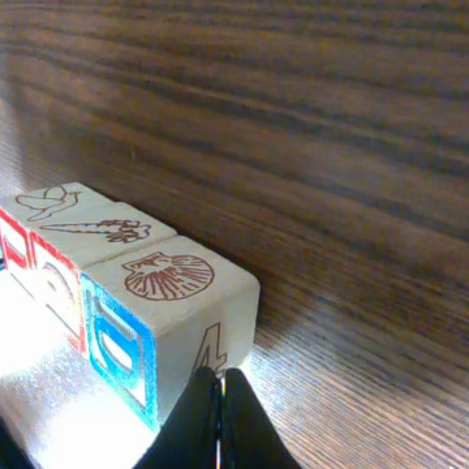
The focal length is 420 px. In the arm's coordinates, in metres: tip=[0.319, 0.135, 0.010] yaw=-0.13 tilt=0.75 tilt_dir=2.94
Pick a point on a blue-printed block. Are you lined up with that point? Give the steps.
Blue-printed block: at (151, 317)
Going straight down, the gripper lands at: (271, 346)
Gap right in the image: about -0.008 m
Gap up in the image: about 0.020 m
Image right, in the arm's axes = (cos(yaw), sin(yaw)) = (cos(-0.13), sin(-0.13)) = (0.992, -0.130)
Image up, in the arm's axes = (-sin(yaw), cos(yaw)) = (0.130, 0.992)
Move = gap right * image right + gap up * image up = -0.008 * (0.992, -0.130) + 0.020 * (0.130, 0.992) = (-0.005, 0.021) m
New position = tip + move = (0.319, 0.135) + (-0.005, 0.021) = (0.314, 0.156) m
Distance to move = sqrt((-0.005)^2 + 0.021^2) = 0.022 m
Lined up (within 0.02 m)? 0.022 >= 0.02, so no
